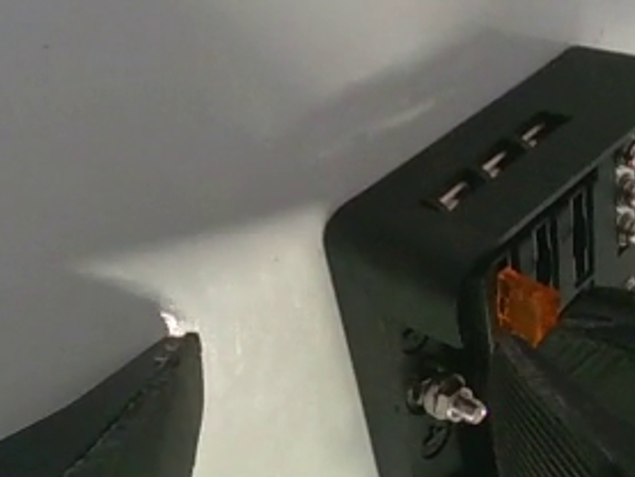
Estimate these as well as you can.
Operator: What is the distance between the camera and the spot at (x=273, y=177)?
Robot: The depth of the spot at (x=273, y=177) is 15.6 centimetres.
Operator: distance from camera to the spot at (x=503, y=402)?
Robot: Along the camera's viewing axis, the spot at (x=503, y=402) is 13.6 centimetres out.
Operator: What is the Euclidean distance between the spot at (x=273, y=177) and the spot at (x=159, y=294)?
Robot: The Euclidean distance from the spot at (x=273, y=177) to the spot at (x=159, y=294) measures 2.8 centimetres.
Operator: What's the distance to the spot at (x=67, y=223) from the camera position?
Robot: The z-distance from the camera to the spot at (x=67, y=223) is 13.1 centimetres.
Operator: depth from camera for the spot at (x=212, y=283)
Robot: The spot at (x=212, y=283) has a depth from the camera of 15.3 centimetres.
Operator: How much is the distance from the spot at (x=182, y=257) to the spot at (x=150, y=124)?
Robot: The estimated distance from the spot at (x=150, y=124) to the spot at (x=182, y=257) is 2.4 centimetres.
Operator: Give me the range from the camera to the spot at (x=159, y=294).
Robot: From the viewpoint of this photo, the spot at (x=159, y=294) is 14.6 centimetres away.
